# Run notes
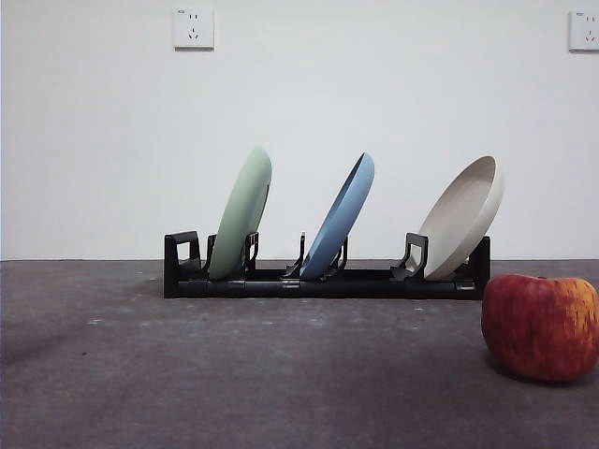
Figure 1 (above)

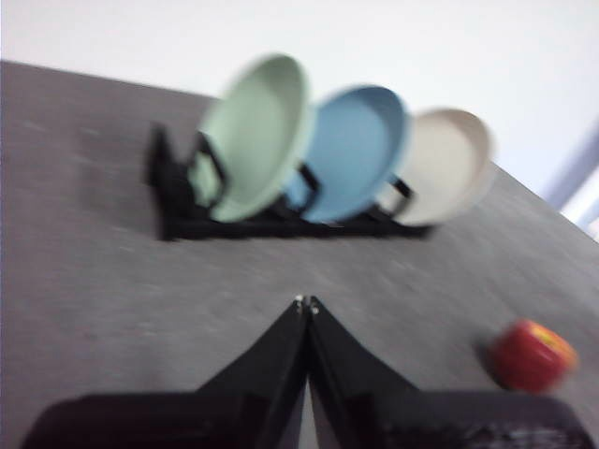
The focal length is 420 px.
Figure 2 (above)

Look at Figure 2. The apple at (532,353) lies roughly 37.3 centimetres from the fingertips.
